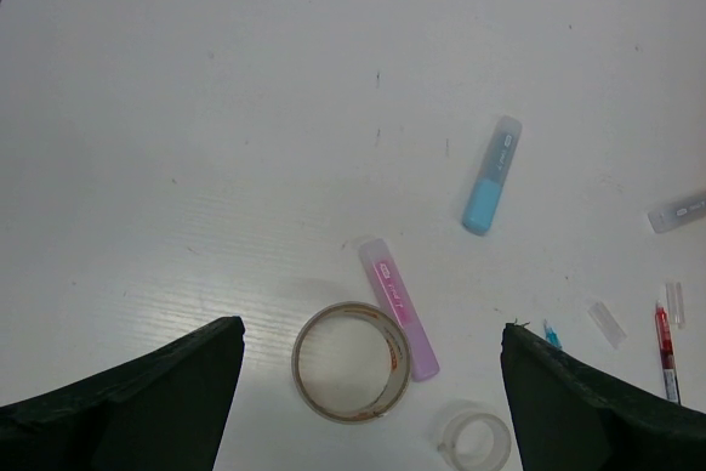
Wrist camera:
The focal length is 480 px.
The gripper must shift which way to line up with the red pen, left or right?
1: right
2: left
1
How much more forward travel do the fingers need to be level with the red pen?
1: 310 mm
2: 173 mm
2
